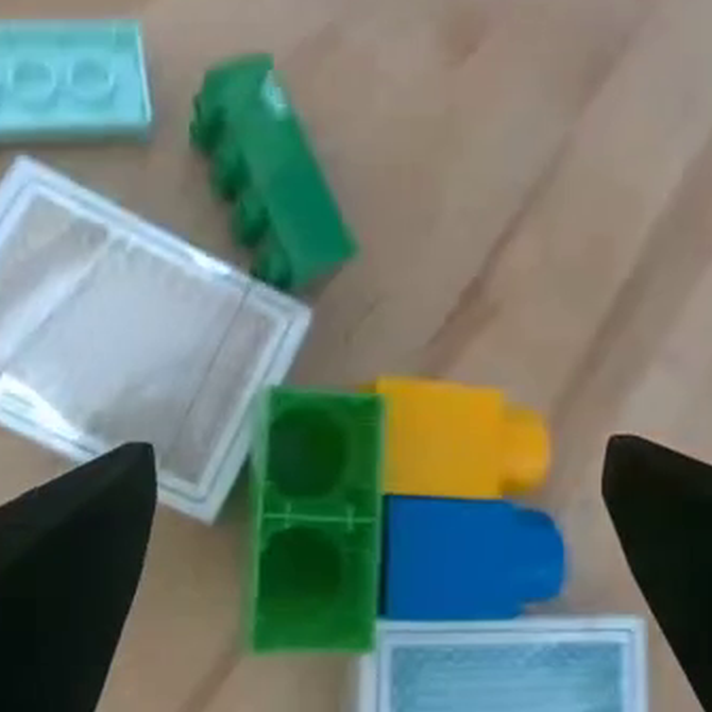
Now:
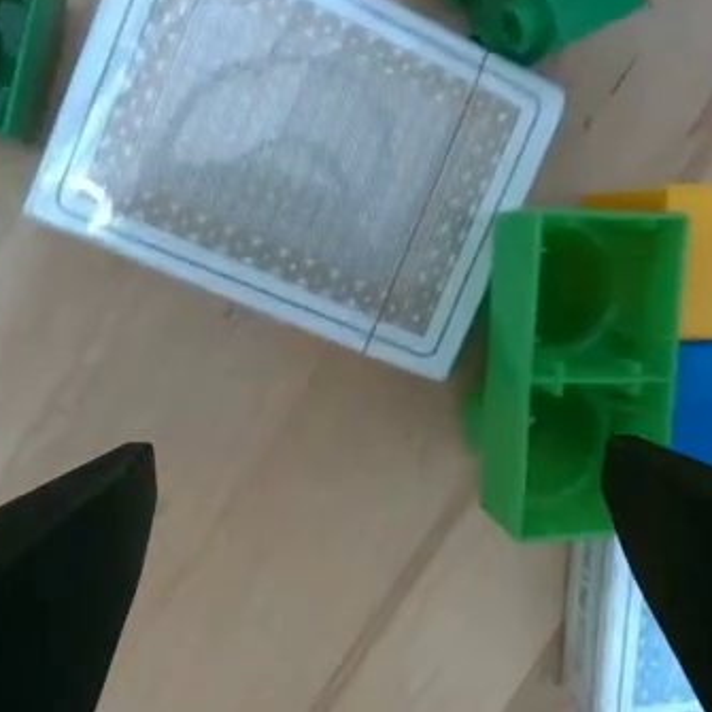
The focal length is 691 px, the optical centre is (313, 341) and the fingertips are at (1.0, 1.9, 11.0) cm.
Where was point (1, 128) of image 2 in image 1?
out of view
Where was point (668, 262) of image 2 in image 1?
[374, 430]
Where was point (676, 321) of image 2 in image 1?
[378, 474]
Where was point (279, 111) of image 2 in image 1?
[95, 310]
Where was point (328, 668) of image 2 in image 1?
out of view
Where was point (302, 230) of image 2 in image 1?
[106, 398]
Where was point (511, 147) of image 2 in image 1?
[269, 347]
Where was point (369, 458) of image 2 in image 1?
[160, 597]
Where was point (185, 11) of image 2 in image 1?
[33, 241]
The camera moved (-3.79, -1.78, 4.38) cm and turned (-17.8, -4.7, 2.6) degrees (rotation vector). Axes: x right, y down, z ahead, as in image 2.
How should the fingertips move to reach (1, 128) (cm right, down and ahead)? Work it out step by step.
Match in image 1: out of view, so can't triangulate
Depth: about 12.0 cm
Right of the camera = (x - centre x) * depth / focal length = (1 - 313) * 12.0 / 691 = -5.4 cm
Down from the camera = (y - centre y) * depth / focal length = (128 - 341) * 12.0 / 691 = -3.7 cm
Offset = (right, down, depth) - fingertips = (-5.4, -3.7, 12.0) - (1.0, 1.9, 11.0) = (-6.4, -5.6, 1.0) cm
Is that point where the fingertips would close? no
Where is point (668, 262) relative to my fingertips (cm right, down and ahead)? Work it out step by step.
Match in image 1: (374, 430)
Lens distortion: small
Without the rotation = (374, 430) rotated by (17.8, 4.7, -2.6) degrees = (432, 209)
Shift in x = 432 - 668 = -236 px
Pixels from centre = 432 - 313 = 119 px
Depth = (focal length * move right - pixels from centre * move ahead) / shift = (691 * (-3.79) - 119 * 4.38) / (-236) = (-2618.89 - 521.22) / (-236) = -3140.11 / (-236) = 13.3 cm
Right of the camera = (x - centre x) * depth / focal length = (668 - 313) * 13.3 / 691 = 6.8 cm
Down from the camera = (y - centre y) * depth / focal length = (262 - 341) * 13.3 / 691 = -1.5 cm
Offset = (right, down, depth) - fingertips = (6.8, -1.5, 13.3) - (1.0, 1.9, 11.0) = (5.8, -3.4, 2.3) cm
Is that point where the fingertips would close? no
